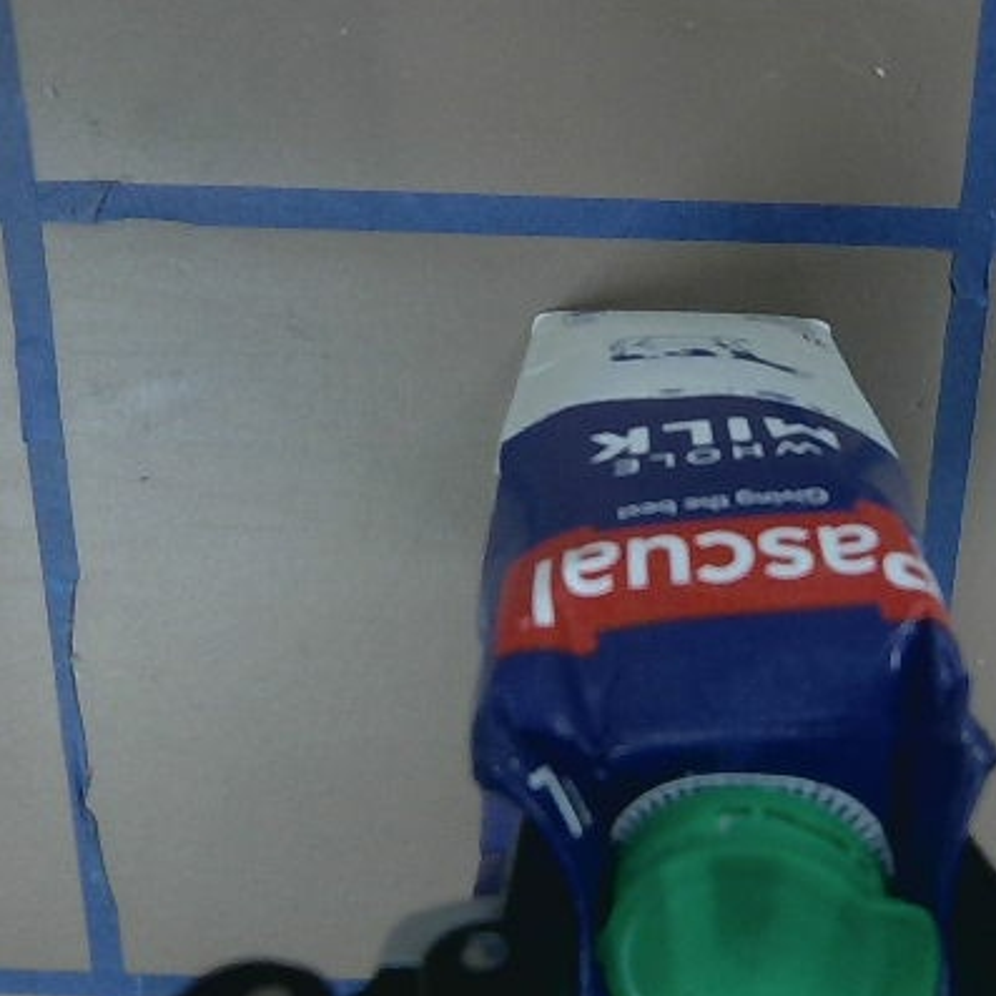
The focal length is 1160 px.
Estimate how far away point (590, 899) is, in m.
0.12
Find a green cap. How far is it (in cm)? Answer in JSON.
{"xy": [753, 909], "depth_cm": 11.7}
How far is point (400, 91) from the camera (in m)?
0.28
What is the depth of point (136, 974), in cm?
35.7
